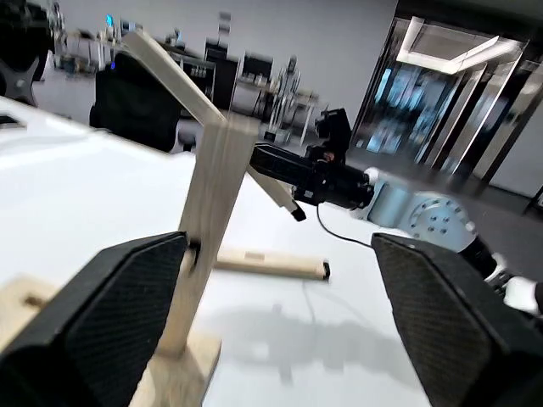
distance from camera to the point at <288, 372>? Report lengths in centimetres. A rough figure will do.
The range from the camera to the point at <288, 372> is 29 cm.

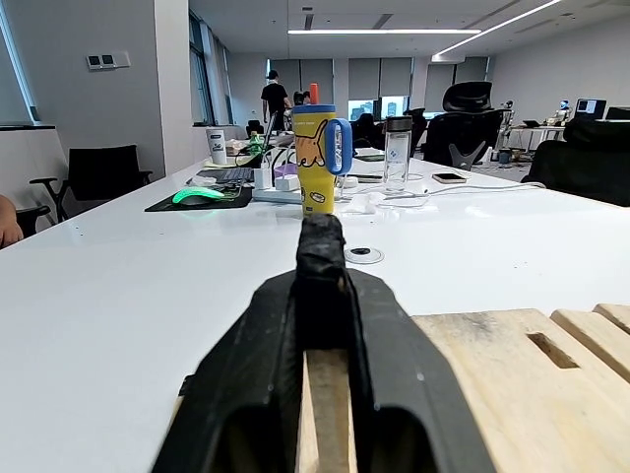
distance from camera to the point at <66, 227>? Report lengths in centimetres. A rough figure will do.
The range from the camera to the point at <66, 227> is 50 cm.

